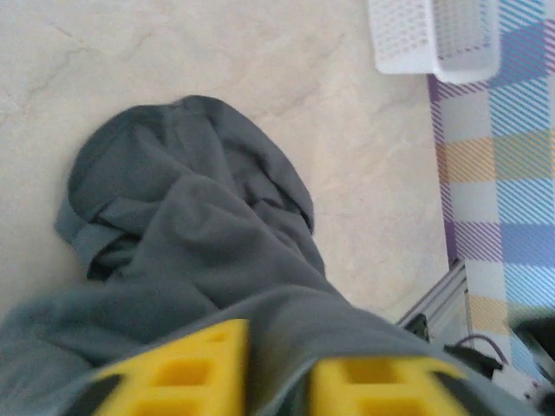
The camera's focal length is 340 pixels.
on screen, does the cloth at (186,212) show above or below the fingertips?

Above.

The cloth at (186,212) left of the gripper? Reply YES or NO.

YES.

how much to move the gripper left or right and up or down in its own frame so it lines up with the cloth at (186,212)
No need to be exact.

0.07 m left, then 0.04 m down.

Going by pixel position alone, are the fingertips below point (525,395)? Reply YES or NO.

NO.

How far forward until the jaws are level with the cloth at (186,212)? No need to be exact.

0.16 m.

